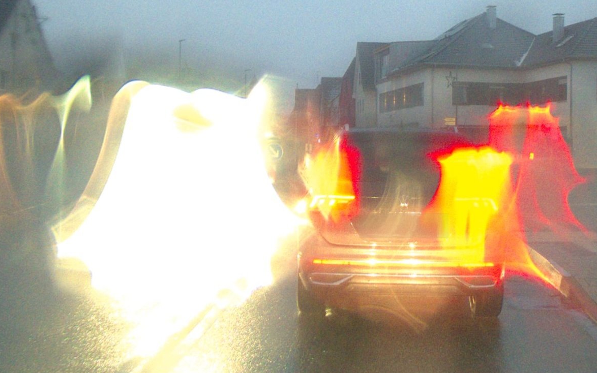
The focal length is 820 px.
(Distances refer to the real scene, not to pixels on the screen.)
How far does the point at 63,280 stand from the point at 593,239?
702 centimetres

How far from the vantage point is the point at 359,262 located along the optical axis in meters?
6.45

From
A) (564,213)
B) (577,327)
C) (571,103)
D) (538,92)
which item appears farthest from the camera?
(538,92)

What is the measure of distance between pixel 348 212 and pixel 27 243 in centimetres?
644

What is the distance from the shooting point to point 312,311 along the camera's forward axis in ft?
22.1

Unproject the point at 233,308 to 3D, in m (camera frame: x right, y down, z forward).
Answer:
(-0.58, 1.04, 7.53)

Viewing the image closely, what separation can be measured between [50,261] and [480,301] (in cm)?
531

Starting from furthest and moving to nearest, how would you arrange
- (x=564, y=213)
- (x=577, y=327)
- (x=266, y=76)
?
(x=266, y=76), (x=564, y=213), (x=577, y=327)

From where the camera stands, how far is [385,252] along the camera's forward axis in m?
6.44

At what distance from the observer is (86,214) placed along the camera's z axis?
15.6 metres

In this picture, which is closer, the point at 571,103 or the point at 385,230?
the point at 385,230

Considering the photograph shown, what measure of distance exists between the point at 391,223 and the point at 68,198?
45.6 feet

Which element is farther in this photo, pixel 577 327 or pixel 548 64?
pixel 548 64

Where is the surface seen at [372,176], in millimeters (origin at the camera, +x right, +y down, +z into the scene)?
(585, -74, 6465)

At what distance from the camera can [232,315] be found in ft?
24.1

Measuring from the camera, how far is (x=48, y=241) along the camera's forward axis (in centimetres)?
1168

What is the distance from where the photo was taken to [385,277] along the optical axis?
252 inches

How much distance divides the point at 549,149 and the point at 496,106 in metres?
8.12

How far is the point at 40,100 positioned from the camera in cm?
6789

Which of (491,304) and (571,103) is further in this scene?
(571,103)

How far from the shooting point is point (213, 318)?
23.3 feet

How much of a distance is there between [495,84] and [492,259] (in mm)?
58854

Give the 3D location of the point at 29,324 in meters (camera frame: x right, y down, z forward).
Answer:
(-2.14, 1.04, 6.81)
